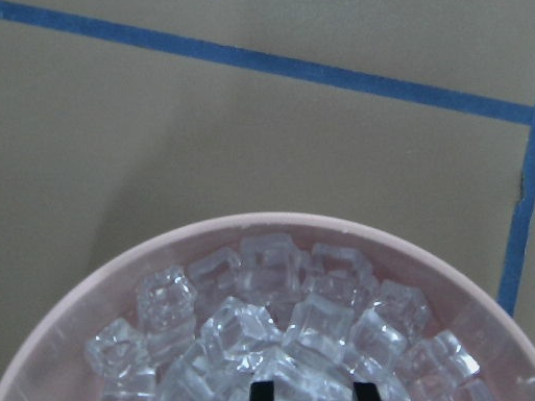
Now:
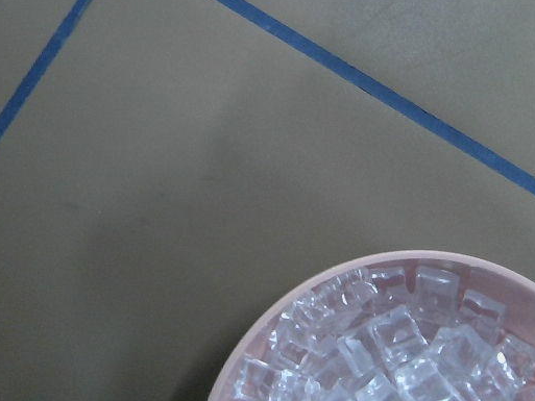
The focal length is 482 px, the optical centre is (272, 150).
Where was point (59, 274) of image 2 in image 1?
out of view
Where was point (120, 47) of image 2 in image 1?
out of view
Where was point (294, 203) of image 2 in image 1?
[104, 211]
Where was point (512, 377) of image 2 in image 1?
[396, 334]
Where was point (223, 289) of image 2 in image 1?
hidden
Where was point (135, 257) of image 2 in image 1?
out of view
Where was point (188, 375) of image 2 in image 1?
out of view
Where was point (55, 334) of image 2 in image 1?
out of view
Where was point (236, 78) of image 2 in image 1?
out of view
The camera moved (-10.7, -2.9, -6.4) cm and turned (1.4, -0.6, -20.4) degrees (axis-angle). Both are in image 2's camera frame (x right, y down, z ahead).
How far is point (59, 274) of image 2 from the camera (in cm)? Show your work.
Match in image 1: out of view, so can't triangulate
Depth by eye ≈ 31.6 cm
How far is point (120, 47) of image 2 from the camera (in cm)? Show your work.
Match in image 1: out of view, so can't triangulate
Depth by eye ≈ 32.3 cm
